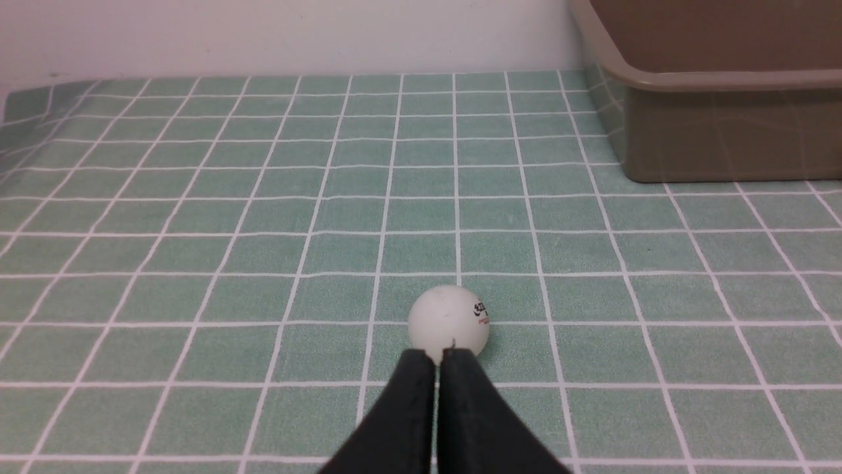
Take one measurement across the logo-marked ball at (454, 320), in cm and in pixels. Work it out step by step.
Actual size: about 3.9 cm
Edges: (408, 333), (487, 312)
Size in the image = sqrt((487 - 408)^2 + (333 - 312)^2) = 82 px
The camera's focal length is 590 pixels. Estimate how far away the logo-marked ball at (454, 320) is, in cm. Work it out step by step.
Distance = focal length * actual size / size in the image = 590 * 3.9 / 82 = 28.1 cm
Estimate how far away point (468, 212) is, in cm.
37.5
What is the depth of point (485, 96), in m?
0.50
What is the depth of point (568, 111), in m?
0.47
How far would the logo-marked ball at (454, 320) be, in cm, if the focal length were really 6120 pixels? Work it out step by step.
Distance = focal length * actual size / size in the image = 6120 * 3.9 / 82 = 291.1 cm
